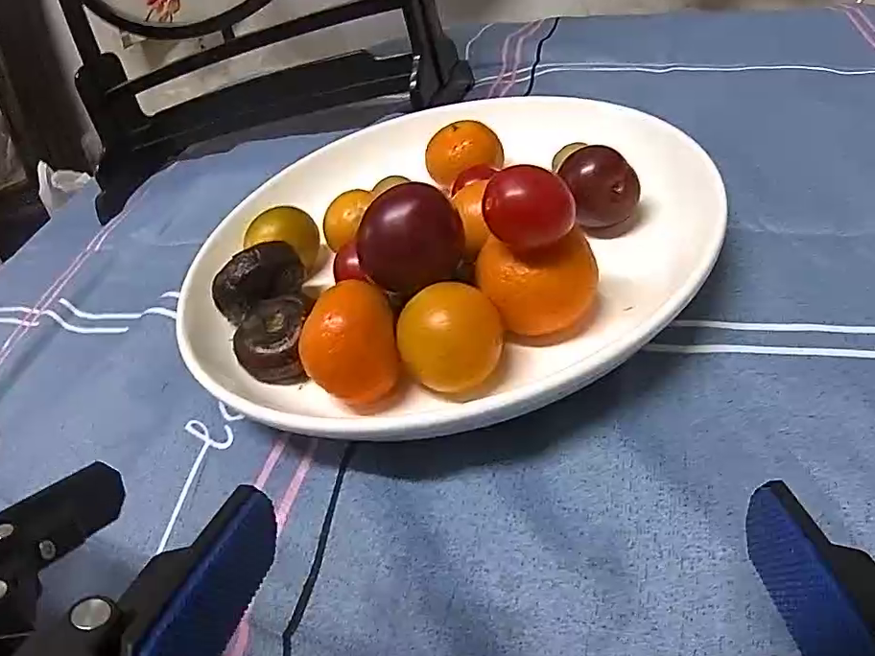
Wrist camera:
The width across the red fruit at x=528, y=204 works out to 1.2 inches.
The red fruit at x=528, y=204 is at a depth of 7.4 inches.
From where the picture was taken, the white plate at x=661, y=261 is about 9.4 inches away.
